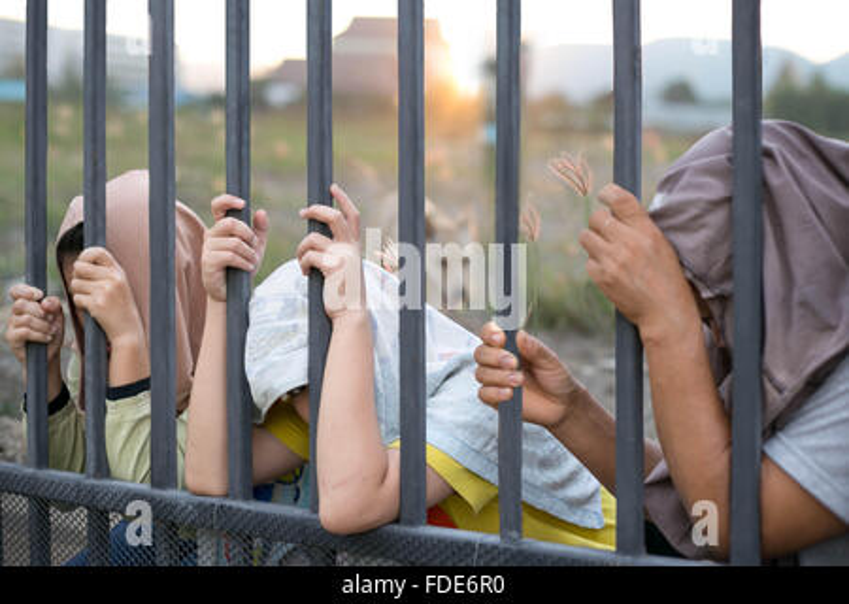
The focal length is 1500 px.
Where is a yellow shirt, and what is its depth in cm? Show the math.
Position in the image: (466, 491)
Opposite edges: (266, 419), (614, 544)
Apparent span = √((614 - 266)² + (544 - 419)²) = 370 px
True span ≈ 39.4 cm
Distance from the camera = focal length · true span / apparent span = 1500 · 39.4 / 370 = 159.7 cm
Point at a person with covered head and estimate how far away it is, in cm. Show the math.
Position in the image: (119, 321)
Opposite edges: (112, 476), (134, 170)
Apparent span = √((134 - 112)² + (476 - 170)²) = 307 px
True span ≈ 34.3 cm
Distance from the camera = focal length · true span / apparent span = 1500 · 34.3 / 307 = 167.6 cm
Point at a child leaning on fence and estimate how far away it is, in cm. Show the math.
Position in the image: (368, 401)
Opposite edges: (206, 284), (610, 548)
Apparent span = √((610 - 206)² + (548 - 284)²) = 483 px
True span ≈ 48.7 cm
Distance from the camera = focal length · true span / apparent span = 1500 · 48.7 / 483 = 151.2 cm
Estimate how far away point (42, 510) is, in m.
1.657
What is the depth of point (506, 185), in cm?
130.5
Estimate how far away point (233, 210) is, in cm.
147.2
